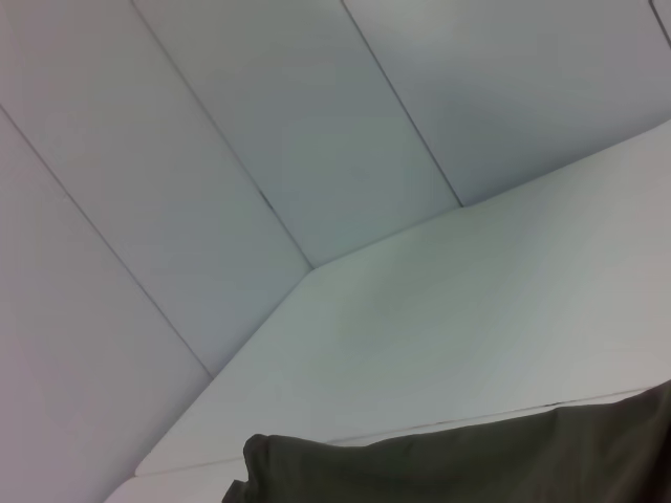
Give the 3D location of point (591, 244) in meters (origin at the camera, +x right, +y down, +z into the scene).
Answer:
(0.300, -0.011, 0.769)

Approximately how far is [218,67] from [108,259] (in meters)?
0.468

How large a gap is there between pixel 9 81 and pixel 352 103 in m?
0.604

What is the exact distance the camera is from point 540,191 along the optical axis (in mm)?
1055

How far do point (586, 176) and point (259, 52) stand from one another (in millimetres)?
674

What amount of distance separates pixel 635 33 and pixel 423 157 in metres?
0.418

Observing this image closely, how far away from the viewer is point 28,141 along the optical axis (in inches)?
42.60

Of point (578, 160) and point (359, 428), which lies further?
point (578, 160)

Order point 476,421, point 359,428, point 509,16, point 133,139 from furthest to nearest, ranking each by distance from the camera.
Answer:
point 133,139, point 509,16, point 359,428, point 476,421

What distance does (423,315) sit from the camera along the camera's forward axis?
88.0cm

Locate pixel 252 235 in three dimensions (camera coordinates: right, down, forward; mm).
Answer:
(-200, -41, 1409)

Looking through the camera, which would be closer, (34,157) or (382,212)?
(34,157)

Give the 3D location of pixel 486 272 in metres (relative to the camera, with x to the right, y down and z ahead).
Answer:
(0.201, 0.027, 0.883)

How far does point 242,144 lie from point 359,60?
34.6 centimetres

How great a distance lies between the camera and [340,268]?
53.99 inches

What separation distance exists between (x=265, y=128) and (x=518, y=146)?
528mm

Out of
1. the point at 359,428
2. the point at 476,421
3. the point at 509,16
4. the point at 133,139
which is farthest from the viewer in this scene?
the point at 133,139

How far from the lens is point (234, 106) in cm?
135.9

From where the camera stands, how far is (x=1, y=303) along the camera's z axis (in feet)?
3.161

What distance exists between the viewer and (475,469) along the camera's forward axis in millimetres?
486

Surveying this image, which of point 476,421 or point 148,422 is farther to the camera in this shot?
point 148,422

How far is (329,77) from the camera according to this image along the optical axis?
123.8 cm

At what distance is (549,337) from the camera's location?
0.636 meters
